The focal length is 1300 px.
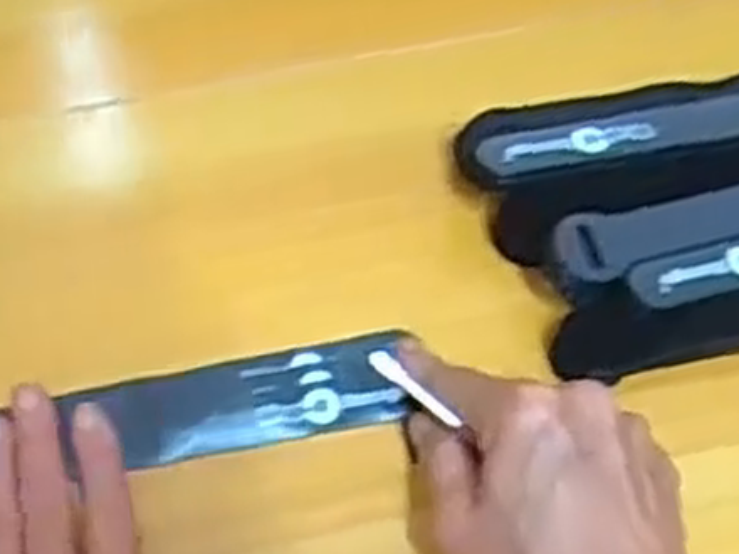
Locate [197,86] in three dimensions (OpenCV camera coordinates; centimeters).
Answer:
(-7.6, -8.4, 57.4)

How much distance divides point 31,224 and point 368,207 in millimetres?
144

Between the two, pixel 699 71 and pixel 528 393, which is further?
pixel 699 71

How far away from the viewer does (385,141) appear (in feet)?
1.854

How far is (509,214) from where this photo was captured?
0.504m

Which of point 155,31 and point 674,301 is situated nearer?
point 674,301

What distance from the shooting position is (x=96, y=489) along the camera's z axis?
43.7 centimetres

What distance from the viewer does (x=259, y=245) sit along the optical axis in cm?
55.6

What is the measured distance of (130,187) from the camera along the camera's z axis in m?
0.559

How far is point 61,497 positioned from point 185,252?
0.500 feet

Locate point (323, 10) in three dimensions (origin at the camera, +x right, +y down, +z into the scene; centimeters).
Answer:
(-2.1, -11.8, 58.6)

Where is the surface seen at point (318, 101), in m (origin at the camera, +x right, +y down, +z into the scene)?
(-0.023, -0.076, 0.572)

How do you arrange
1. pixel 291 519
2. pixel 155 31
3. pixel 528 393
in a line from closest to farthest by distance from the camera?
1. pixel 528 393
2. pixel 291 519
3. pixel 155 31

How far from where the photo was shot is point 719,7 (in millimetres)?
559

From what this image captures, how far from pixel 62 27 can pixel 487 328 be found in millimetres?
231

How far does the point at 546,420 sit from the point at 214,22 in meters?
0.269

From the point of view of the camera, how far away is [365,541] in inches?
17.97

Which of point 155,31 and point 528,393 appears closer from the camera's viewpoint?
point 528,393

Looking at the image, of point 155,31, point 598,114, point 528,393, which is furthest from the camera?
point 155,31

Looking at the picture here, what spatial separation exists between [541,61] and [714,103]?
7.5cm

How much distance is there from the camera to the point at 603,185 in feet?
1.639

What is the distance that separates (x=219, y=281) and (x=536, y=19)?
17.2 cm

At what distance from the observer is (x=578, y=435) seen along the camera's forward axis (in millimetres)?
407
